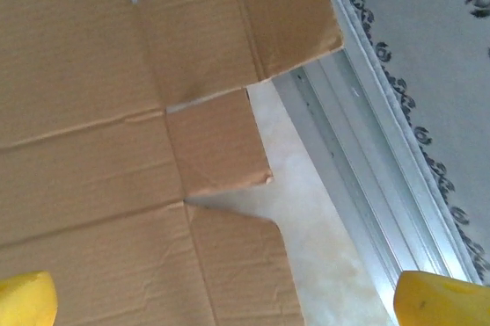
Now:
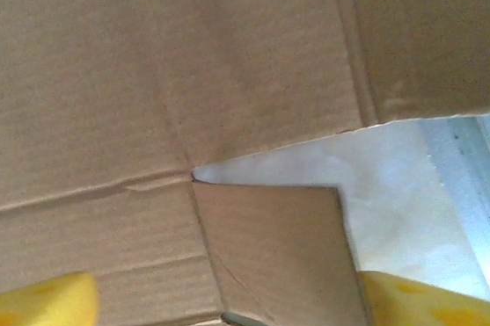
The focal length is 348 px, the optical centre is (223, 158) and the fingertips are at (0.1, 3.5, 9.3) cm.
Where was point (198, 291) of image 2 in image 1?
[169, 185]
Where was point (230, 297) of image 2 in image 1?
[189, 184]
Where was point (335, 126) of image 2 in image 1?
[245, 81]
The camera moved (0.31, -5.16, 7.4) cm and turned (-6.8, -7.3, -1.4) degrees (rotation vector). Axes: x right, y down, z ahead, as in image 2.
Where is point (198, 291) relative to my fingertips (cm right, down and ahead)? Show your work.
Same point in image 1: (169, 185)
Lens distortion: small
With the camera's turn undone = (169, 185) rotated by (6.8, 7.3, 1.4) degrees = (214, 143)
Shift in y = 143 - 291 = -148 px
Pixels from centre = 143 - 158 = -15 px
Depth = (focal length · move down - pixels from centre · move ahead) / shift = (348 · (-5.16) - (-15) · 7.4) / (-148) = (-1795.68 - (-111)) / (-148) = -1684.68 / (-148) = 11.4 cm
Right of the camera = (x - centre x) · depth / focal length = (198 - 223) · 11.4 / 348 = -0.8 cm
Down from the camera = (y - centre y) · depth / focal length = (291 - 158) · 11.4 / 348 = 4.4 cm
Offset = (right, down, depth) - fingertips = (-0.8, 4.4, 11.4) - (0.1, 3.5, 9.3) = (-0.9, 0.9, 2.1) cm
Between the fingers? maybe
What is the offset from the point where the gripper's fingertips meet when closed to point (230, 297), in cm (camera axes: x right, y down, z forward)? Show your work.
Same point in image 1: (189, 184)
Lens distortion: small
With the camera's turn undone = (189, 184) rotated by (6.8, 7.3, 1.4) degrees = (233, 142)
Shift in y = 142 - 297 = -155 px
Pixels from centre = 142 - 158 = -16 px
Depth = (focal length · move down - pixels from centre · move ahead) / shift = (348 · (-5.16) - (-16) · 7.4) / (-155) = (-1795.68 - (-118.4)) / (-155) = -1677.28 / (-155) = 10.8 cm
Right of the camera = (x - centre x) · depth / focal length = (230 - 223) · 10.8 / 348 = 0.2 cm
Down from the camera = (y - centre y) · depth / focal length = (297 - 158) · 10.8 / 348 = 4.3 cm
Offset = (right, down, depth) - fingertips = (0.2, 4.3, 10.8) - (0.1, 3.5, 9.3) = (0.1, 0.8, 1.5) cm
Between the fingers? maybe
